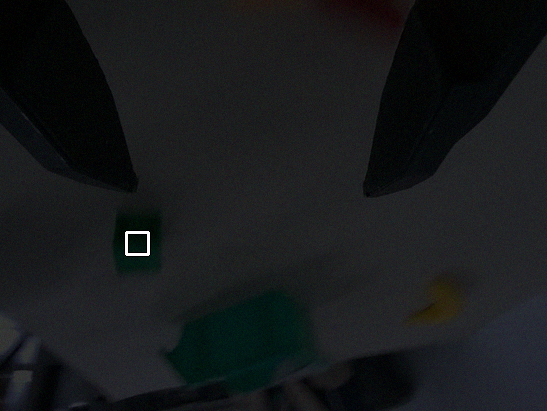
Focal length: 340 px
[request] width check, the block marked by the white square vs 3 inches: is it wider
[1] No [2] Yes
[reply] [1]
